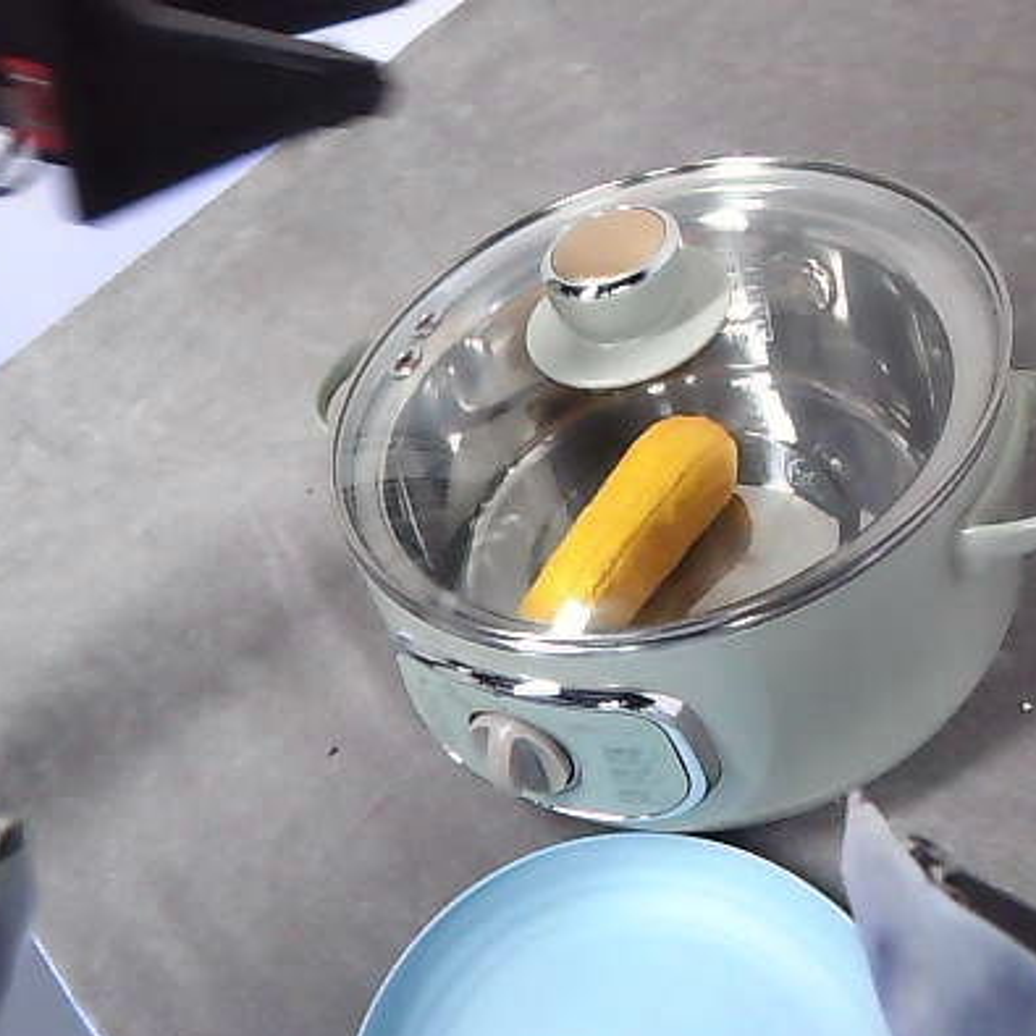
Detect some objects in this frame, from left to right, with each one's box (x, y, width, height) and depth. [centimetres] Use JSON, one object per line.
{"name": "glass pot lid", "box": [333, 157, 677, 491], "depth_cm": 52.1}
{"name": "yellow corn cob", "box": [519, 414, 218, 218], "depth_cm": 46.0}

